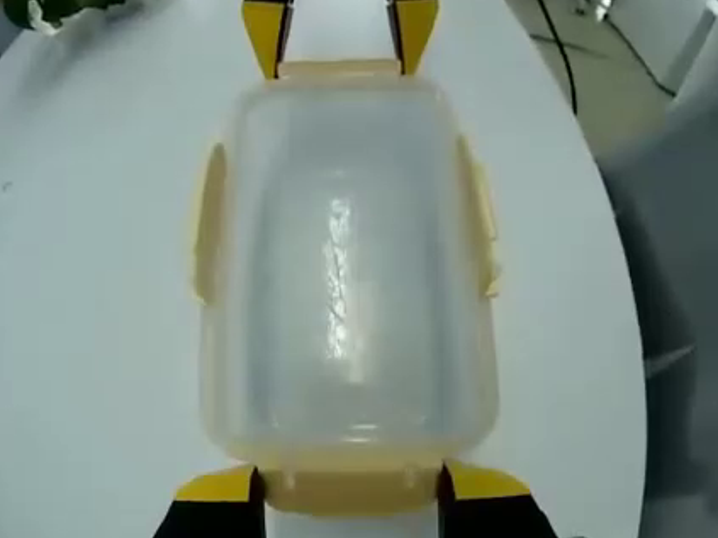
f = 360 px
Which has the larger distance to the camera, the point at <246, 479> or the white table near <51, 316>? The white table near <51, 316>
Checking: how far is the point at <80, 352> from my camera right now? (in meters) Roughly 0.194m
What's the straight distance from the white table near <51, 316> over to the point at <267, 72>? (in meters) Roughly 0.238m
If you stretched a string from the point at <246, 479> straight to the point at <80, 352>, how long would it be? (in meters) Roughly 0.196m
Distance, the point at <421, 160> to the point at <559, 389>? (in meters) Roughly 0.164m
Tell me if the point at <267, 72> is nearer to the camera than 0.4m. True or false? True
